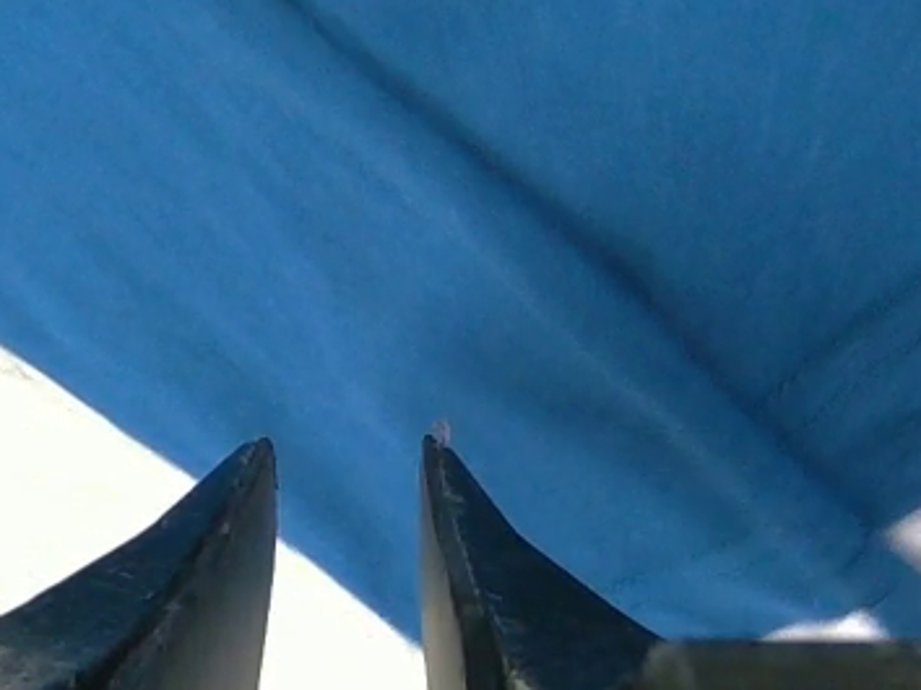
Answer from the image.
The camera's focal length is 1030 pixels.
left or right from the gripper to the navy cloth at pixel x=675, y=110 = right
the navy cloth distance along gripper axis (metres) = 0.026
